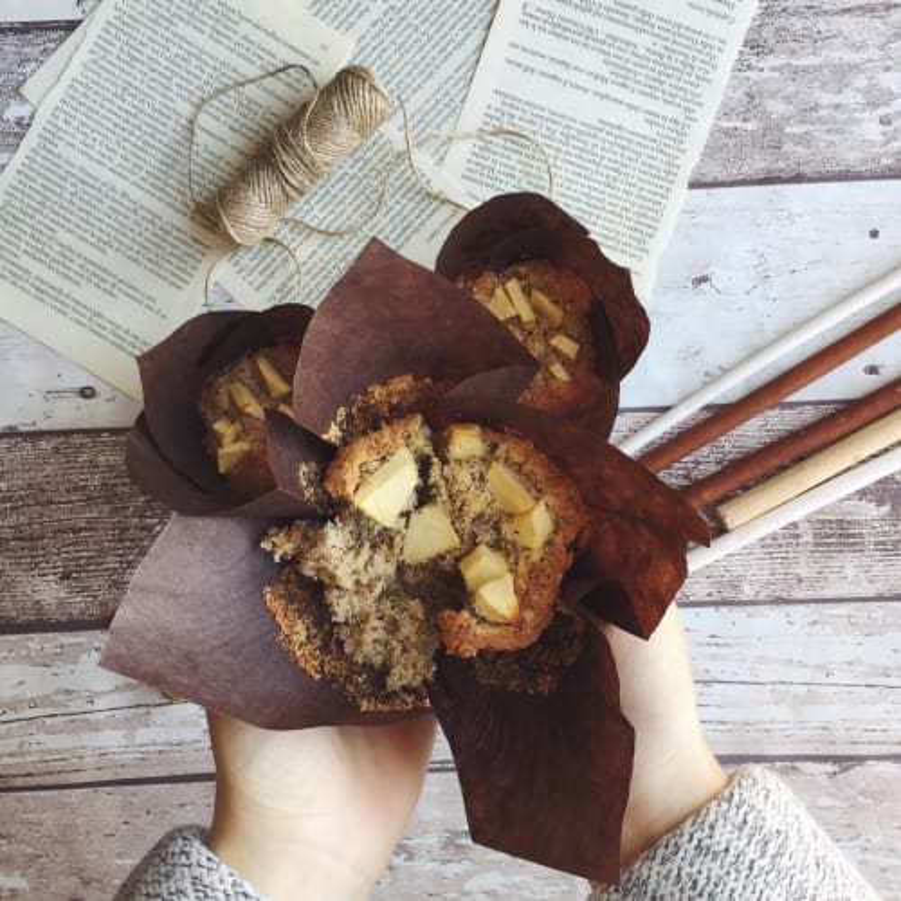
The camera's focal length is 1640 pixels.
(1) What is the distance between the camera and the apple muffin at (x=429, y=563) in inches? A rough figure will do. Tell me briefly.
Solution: 17 in from the camera.
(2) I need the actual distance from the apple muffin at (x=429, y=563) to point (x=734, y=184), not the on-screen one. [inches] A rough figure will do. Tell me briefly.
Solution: I'd say 8 in.
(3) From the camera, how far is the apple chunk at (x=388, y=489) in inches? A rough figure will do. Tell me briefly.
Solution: Depth: 17 in.
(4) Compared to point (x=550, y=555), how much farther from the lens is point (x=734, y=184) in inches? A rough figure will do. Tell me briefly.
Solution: 5 in farther.
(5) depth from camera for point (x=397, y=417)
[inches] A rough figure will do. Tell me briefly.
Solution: Maybe 17 in.
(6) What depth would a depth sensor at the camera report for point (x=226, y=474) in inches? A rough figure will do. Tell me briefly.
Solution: It's 19 in away.
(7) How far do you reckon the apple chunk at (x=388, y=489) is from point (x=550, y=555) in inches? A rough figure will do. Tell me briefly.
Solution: Roughly 2 in.
